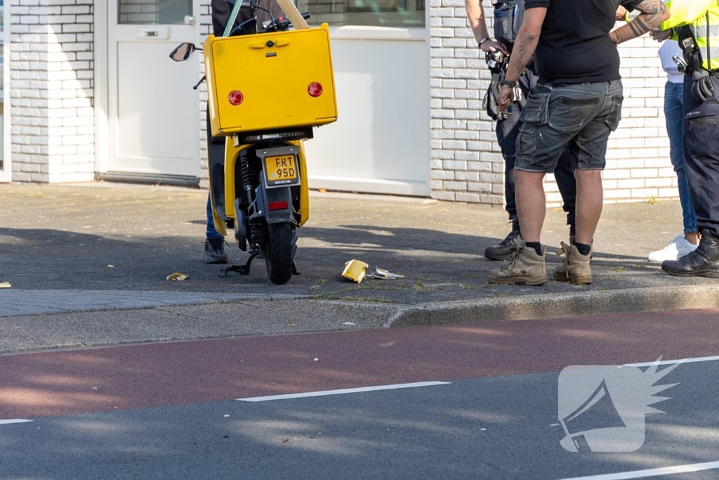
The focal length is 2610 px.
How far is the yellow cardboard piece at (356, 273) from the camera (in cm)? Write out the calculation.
Edge pixels: (344, 267), (365, 274)
True span ≈ 13.7 cm
Span in pixels = √((365 - 344)² + (274 - 267)²) = 22 px
Depth = focal length × true span / span in pixels = 2610 × 13.7 / 22 = 1625.3 cm
